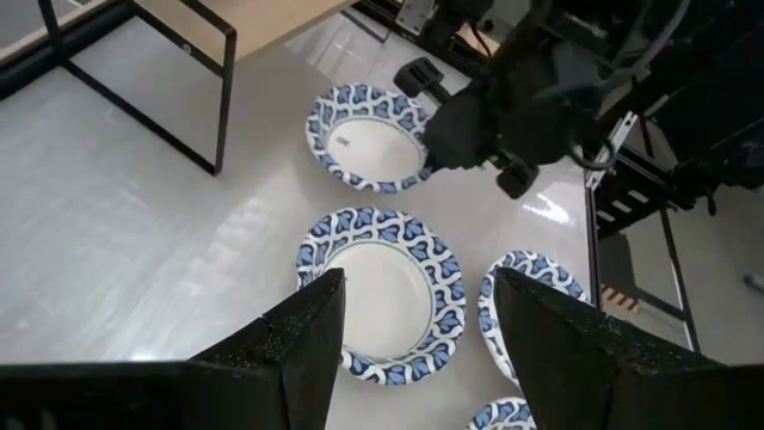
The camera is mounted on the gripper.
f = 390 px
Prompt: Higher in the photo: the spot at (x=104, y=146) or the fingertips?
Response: The spot at (x=104, y=146)

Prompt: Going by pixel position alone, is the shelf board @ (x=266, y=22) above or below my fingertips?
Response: Above

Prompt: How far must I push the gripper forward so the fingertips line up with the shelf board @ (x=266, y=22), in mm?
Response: ~293 millimeters

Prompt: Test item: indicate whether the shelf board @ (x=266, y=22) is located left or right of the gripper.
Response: Left

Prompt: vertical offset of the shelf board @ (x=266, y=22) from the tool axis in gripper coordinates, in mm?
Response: Up: 105 millimeters

